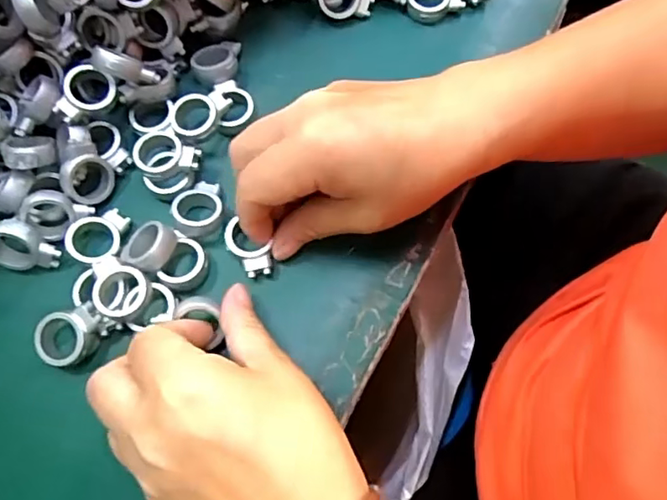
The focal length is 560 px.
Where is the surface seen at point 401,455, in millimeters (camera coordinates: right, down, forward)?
(57, 172, 471)

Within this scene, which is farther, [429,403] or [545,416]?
[429,403]

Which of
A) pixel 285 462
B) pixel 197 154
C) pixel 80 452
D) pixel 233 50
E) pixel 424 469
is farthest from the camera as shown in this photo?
pixel 424 469

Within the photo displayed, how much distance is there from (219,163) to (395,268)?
0.115 m

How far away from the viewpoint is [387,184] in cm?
24.1

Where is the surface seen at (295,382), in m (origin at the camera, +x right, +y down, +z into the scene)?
(-0.015, 0.053, 0.223)

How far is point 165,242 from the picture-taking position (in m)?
0.279

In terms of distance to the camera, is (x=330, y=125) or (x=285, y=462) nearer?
(x=285, y=462)

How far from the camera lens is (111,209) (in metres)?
0.301

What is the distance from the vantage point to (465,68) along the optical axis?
269 mm

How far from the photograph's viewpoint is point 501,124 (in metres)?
0.245

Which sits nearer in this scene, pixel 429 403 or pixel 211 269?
pixel 211 269

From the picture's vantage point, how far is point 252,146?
26.1cm

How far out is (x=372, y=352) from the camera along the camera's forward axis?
27.3 cm

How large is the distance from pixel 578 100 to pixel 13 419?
300 millimetres

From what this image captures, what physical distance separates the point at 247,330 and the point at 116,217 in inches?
3.96

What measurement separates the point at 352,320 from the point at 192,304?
0.078 meters

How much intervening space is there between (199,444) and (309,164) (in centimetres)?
11.6

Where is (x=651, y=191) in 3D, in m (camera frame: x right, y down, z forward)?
(0.230, -0.042, 0.407)

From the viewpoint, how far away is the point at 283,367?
231 millimetres

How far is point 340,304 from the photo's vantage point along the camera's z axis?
0.928 feet

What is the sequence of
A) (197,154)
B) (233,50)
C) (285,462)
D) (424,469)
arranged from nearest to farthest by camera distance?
(285,462), (197,154), (233,50), (424,469)

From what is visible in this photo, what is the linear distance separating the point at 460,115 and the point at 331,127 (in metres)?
0.057
